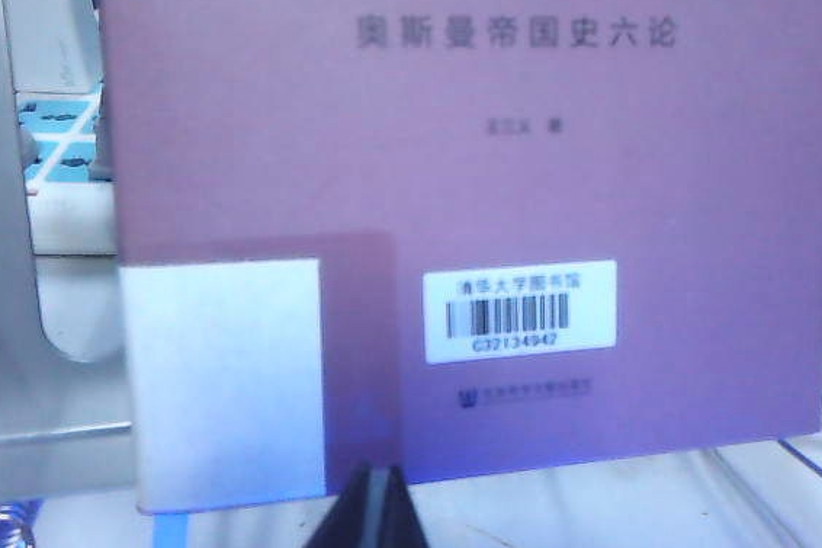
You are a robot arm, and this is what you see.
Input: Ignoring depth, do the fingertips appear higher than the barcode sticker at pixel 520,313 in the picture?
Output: No.
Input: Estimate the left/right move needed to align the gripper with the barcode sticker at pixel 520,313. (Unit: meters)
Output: It comes to 0.025 m right.
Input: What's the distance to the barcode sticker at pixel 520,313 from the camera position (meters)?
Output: Roughly 0.136 m from the viewpoint.
